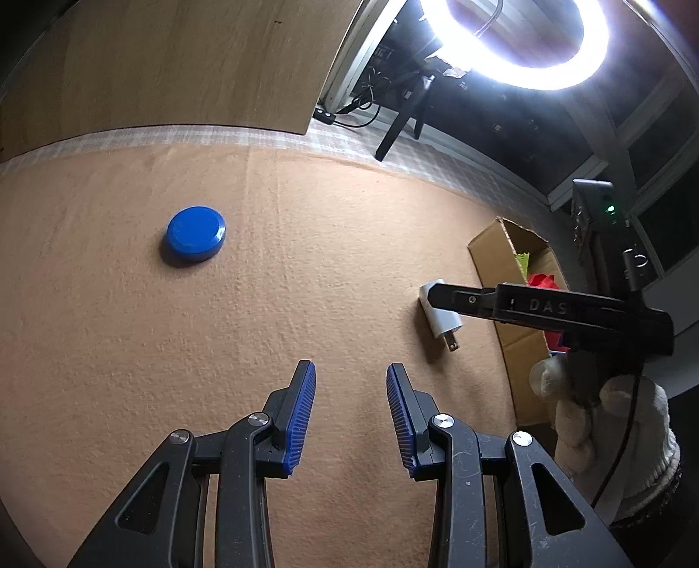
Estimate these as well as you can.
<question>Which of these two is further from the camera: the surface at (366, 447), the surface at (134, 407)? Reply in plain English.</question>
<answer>Of the pair the surface at (366, 447) and the surface at (134, 407), the one farther out is the surface at (366, 447).</answer>
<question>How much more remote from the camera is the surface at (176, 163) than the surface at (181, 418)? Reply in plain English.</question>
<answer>Relative to the surface at (181, 418), the surface at (176, 163) is further back by 75 mm.</answer>
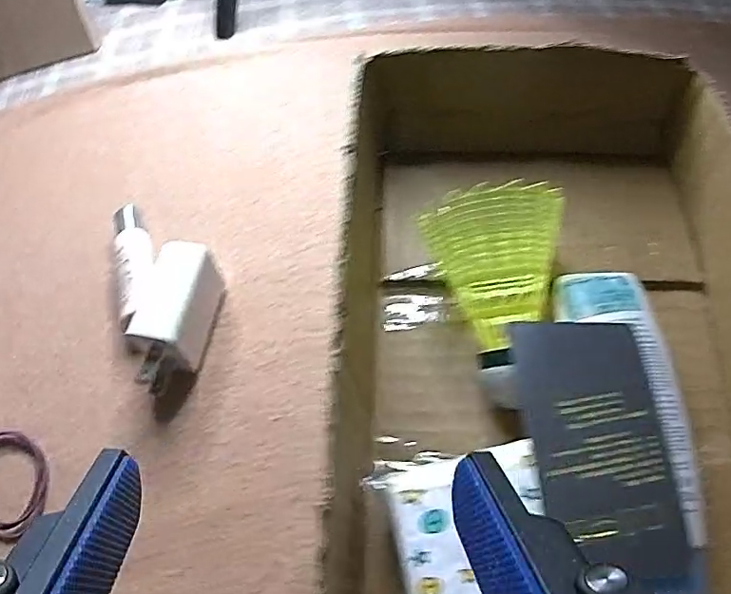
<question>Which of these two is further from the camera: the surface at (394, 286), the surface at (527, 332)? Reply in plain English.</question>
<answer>Of the pair the surface at (394, 286) and the surface at (527, 332), the one farther out is the surface at (394, 286).</answer>
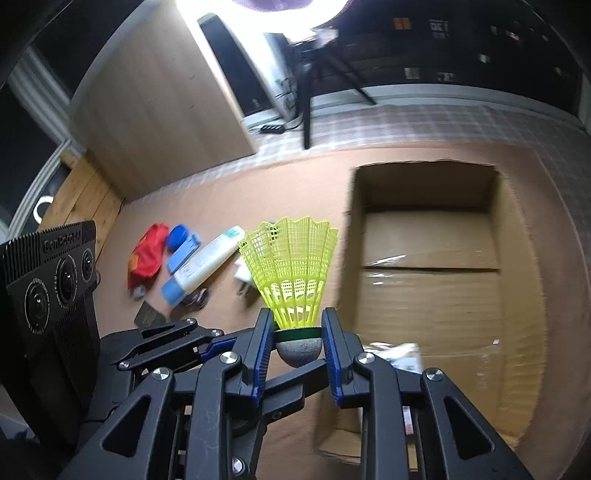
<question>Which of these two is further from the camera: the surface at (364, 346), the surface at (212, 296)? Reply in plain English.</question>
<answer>Of the pair the surface at (364, 346) and the surface at (212, 296), the one farther out is the surface at (212, 296).</answer>
